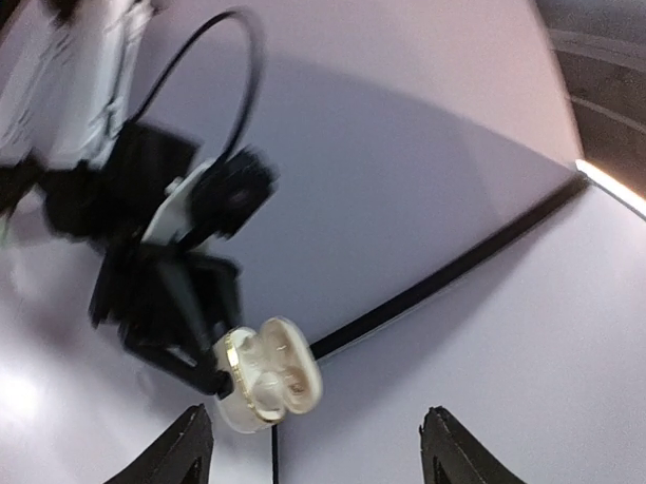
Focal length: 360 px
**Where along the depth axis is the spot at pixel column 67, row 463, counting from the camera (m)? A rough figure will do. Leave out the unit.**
0.33

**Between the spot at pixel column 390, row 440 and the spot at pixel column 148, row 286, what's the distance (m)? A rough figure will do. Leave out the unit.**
0.58

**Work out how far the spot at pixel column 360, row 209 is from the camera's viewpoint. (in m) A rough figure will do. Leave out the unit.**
0.70

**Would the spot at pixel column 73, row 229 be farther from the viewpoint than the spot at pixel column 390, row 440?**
No

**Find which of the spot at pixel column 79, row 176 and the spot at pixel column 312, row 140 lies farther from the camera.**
spot at pixel column 312, row 140

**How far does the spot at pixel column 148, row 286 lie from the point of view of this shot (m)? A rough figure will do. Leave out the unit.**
0.19

